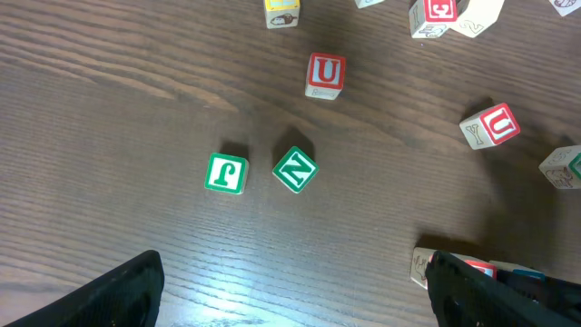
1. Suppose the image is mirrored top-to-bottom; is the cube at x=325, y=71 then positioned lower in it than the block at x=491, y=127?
Yes
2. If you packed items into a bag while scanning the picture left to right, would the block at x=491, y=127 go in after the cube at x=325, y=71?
Yes
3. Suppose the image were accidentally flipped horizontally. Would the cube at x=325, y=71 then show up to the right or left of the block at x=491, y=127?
Right
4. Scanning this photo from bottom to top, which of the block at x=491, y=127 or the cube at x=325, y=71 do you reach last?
The cube
